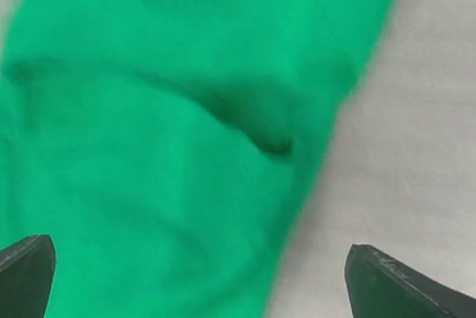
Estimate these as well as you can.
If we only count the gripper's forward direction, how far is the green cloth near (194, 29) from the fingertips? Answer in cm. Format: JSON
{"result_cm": 16.8}
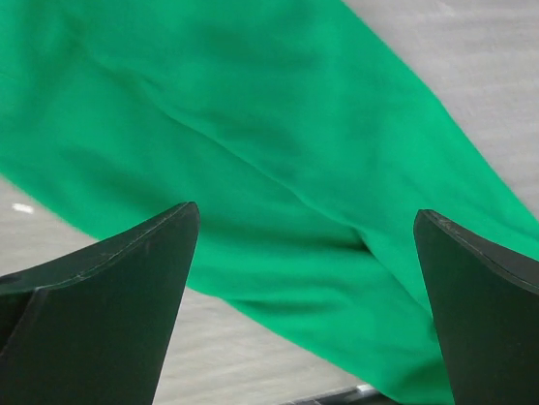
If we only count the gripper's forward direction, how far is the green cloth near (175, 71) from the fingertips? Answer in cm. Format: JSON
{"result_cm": 10.3}
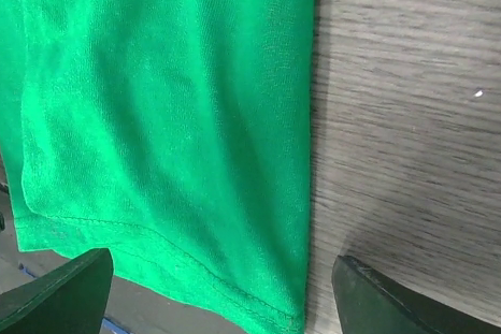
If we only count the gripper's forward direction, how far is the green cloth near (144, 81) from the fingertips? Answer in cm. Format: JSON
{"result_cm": 5.6}
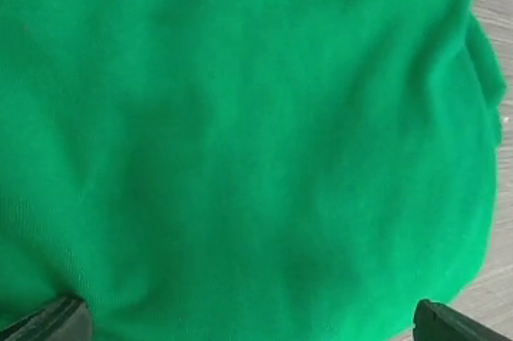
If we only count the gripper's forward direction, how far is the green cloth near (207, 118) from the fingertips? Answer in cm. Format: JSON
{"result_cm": 4.6}
